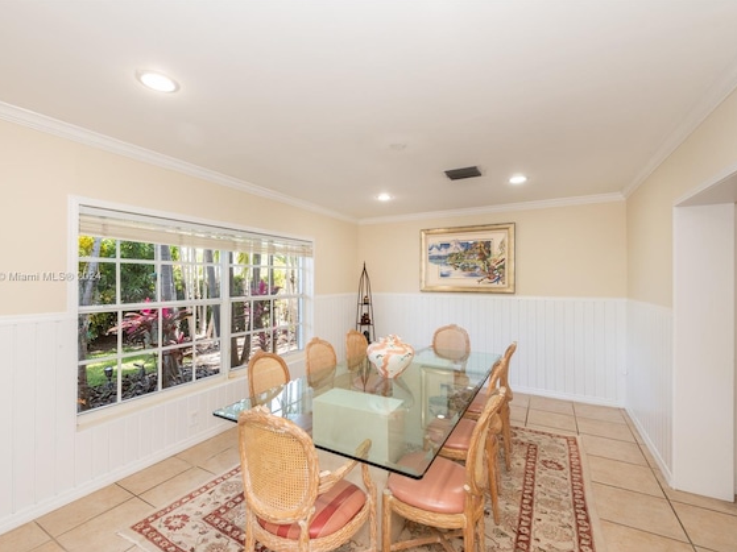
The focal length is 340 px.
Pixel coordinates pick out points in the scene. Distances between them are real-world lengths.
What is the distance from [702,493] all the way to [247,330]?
3.88 metres

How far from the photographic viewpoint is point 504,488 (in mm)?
2425

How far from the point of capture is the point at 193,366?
309 centimetres

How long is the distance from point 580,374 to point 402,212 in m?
3.04

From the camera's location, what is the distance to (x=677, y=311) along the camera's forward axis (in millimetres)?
2458

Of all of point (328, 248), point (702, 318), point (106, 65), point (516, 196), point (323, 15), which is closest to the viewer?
point (323, 15)

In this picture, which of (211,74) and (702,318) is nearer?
(211,74)

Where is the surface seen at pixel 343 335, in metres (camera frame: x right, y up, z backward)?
(-0.39, -0.90, -5.13)

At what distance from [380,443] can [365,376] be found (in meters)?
1.12

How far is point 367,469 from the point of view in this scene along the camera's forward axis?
166cm

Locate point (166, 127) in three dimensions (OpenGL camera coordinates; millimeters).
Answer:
(-1327, 974, -2175)

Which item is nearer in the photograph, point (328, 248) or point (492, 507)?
point (492, 507)

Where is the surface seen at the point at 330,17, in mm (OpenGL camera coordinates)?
(-150, 986, -1298)

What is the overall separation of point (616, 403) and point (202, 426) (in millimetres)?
4456

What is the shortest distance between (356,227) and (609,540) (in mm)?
4515

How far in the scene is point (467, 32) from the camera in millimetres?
1395

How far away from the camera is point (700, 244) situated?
240cm

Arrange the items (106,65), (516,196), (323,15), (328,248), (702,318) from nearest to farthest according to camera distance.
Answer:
(323,15) < (106,65) < (702,318) < (516,196) < (328,248)

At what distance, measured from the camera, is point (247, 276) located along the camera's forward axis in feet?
12.0

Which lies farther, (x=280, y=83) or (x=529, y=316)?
(x=529, y=316)

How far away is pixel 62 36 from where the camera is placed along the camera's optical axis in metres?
1.35

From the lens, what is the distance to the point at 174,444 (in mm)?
2778

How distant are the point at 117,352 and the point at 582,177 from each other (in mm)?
4378
